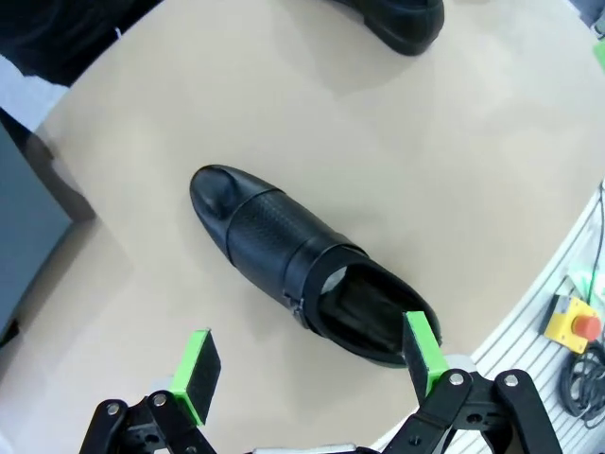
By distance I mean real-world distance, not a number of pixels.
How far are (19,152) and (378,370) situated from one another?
1.486 ft

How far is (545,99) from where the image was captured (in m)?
0.35

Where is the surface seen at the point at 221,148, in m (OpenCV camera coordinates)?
(-0.090, -0.090, 0.353)

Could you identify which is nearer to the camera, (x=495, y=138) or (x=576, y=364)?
(x=495, y=138)

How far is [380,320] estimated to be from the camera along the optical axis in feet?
0.87

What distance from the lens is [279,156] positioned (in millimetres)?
351

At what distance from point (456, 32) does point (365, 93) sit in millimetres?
161

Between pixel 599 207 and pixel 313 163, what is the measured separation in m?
0.54

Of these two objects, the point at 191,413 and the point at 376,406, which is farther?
the point at 376,406

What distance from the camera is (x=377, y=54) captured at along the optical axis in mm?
356

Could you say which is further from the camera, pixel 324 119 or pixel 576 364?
pixel 576 364

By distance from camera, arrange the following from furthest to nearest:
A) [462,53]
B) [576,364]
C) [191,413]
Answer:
[576,364]
[462,53]
[191,413]

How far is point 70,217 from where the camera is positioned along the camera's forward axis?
1.000ft

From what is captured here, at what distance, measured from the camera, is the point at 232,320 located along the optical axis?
341 mm

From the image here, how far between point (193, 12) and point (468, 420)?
48.6cm

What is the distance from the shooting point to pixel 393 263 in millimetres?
340

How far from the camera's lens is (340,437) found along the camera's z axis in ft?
1.08

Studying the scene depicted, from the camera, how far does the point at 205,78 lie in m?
0.36

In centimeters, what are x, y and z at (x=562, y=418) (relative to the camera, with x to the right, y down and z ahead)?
(48.3, 34.9, 44.2)

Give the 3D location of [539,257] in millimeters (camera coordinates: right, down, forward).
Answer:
(272, 30, 335)

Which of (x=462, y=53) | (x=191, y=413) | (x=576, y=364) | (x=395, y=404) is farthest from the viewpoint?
(x=576, y=364)

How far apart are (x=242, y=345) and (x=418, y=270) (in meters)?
0.20

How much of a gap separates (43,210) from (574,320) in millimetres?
710
